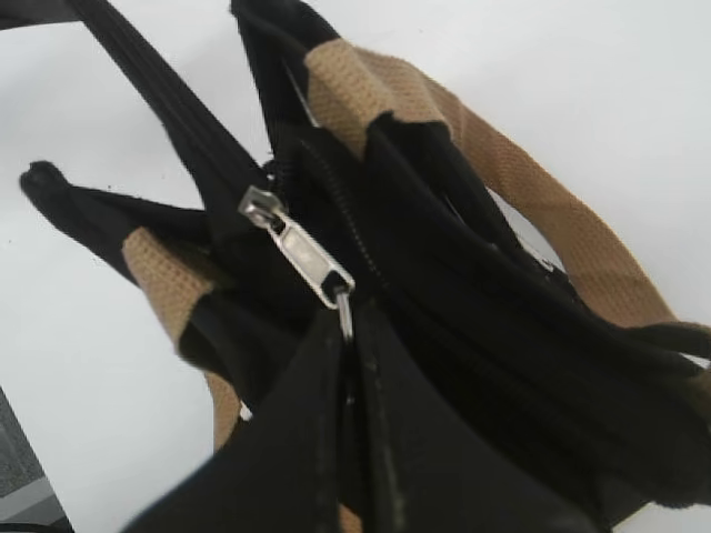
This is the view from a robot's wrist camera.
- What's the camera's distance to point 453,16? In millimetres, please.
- Roughly 388 millimetres from the viewpoint.
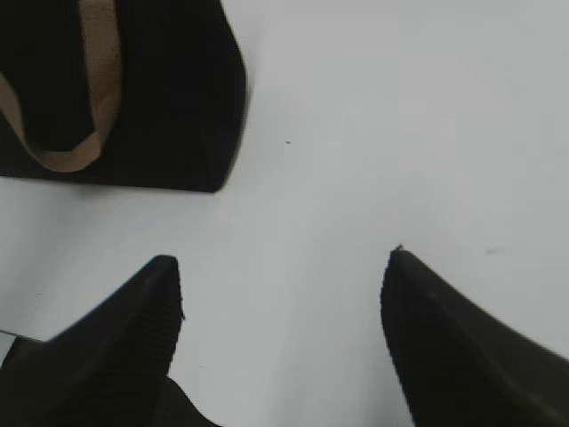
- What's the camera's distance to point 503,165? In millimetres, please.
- Roughly 438 millimetres from the viewpoint.
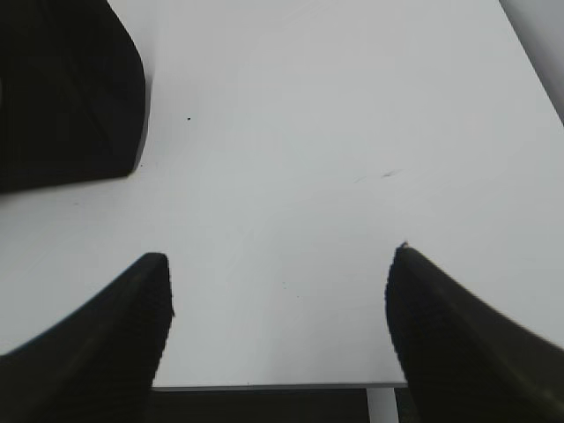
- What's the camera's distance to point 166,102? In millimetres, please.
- Roughly 467 millimetres from the viewpoint.
